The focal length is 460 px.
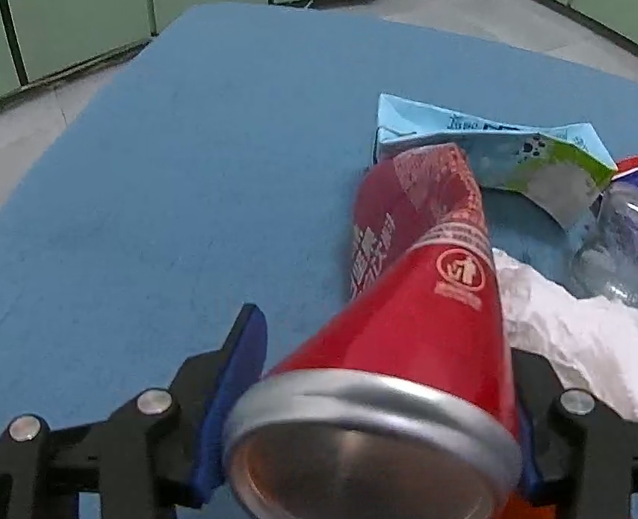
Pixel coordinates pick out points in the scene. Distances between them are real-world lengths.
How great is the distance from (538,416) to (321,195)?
16.7 cm

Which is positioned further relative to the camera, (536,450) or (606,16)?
(606,16)

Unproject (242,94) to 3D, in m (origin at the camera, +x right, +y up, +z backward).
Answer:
(-0.051, 0.104, -0.278)

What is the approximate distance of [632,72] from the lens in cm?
145.0

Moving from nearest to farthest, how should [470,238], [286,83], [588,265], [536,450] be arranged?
[536,450], [470,238], [588,265], [286,83]

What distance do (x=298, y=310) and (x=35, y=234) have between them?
0.464 feet

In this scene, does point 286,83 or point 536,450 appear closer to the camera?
point 536,450

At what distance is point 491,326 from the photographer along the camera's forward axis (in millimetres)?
77

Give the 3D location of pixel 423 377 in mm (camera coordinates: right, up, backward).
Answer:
(15, -17, -64)

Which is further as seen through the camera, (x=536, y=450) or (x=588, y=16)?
(x=588, y=16)

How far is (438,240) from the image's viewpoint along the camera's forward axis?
3.50 inches

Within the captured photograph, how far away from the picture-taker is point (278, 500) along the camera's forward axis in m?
0.079

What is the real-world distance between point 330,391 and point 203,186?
0.181m

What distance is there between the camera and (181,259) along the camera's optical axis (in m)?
0.198

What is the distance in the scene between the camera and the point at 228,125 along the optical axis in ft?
0.848

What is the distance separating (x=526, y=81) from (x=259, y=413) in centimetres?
33.5

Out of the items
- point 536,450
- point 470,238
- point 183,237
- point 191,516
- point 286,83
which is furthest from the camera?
point 286,83

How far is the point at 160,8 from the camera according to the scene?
1185mm

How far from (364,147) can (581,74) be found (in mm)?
237

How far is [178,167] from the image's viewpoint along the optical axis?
234 mm

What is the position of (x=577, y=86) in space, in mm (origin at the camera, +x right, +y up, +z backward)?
(210, 138, -312)

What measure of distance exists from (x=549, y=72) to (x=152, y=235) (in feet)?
1.068

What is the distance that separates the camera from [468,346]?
7.0 cm
